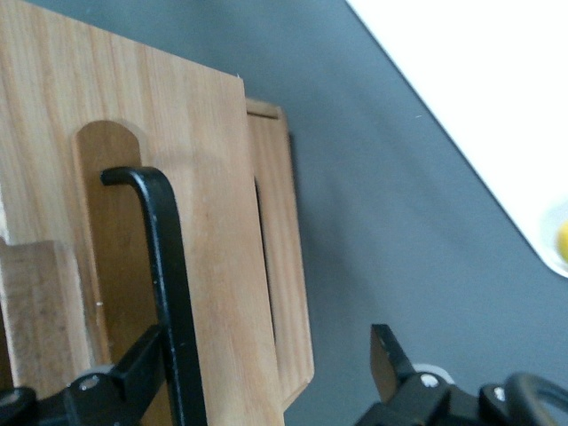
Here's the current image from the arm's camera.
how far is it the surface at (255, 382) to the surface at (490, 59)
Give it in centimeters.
32cm
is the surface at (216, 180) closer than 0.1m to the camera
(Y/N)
N.
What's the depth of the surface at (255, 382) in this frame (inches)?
Approximately 9in.
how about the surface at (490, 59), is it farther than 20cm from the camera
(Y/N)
Y.
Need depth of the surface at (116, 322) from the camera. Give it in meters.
The camera is 0.15m from the surface at (116, 322).
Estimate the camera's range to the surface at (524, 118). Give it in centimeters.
Looks like 29cm.
